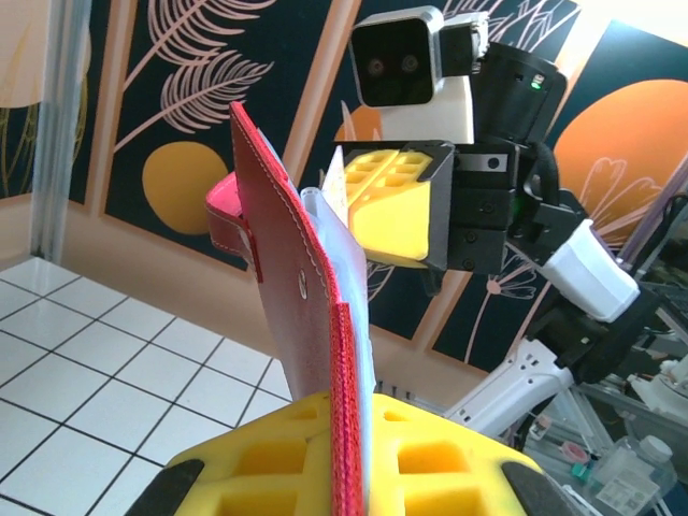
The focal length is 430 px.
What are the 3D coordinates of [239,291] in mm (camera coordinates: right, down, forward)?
(-206, 63, 853)

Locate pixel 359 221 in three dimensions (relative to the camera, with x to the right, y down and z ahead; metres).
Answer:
(0.007, -0.015, 0.168)

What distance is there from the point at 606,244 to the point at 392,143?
2.120ft

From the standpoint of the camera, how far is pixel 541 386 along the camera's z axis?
0.471 m

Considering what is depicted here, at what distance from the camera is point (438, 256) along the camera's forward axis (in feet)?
0.635

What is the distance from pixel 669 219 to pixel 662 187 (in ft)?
0.213

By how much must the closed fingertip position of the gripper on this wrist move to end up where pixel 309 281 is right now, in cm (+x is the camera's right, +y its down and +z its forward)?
(-0.9, -2.9, 0.6)

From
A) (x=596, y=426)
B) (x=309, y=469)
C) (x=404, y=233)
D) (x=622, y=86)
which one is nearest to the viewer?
(x=309, y=469)

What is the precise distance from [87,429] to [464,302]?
24.60 inches

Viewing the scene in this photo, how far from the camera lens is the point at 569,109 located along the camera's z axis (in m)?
0.657

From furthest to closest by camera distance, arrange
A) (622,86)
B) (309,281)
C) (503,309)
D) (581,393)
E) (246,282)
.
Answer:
(581,393) → (246,282) → (503,309) → (622,86) → (309,281)

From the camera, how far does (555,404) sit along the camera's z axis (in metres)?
1.046

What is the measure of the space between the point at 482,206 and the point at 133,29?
29.06 inches

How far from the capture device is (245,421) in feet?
2.145

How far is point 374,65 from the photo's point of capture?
0.217 m

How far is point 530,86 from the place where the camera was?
26.2 centimetres

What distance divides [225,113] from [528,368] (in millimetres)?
617

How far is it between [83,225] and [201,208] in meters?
0.262

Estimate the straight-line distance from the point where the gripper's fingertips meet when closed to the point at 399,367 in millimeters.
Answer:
789

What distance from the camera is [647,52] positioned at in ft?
2.031

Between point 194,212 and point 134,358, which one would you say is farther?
point 194,212

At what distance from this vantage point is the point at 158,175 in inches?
31.32

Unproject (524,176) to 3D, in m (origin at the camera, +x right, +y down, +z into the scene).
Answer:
(0.130, -0.060, 0.303)

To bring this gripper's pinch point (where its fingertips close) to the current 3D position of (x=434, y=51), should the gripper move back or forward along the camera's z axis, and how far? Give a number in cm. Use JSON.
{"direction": "forward", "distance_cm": 10.9}

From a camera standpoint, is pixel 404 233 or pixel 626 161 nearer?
pixel 404 233

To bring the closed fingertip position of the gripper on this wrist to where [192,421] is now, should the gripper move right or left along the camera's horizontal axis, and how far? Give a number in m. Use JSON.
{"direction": "left", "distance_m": 0.219}

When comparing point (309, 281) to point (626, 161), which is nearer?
point (309, 281)
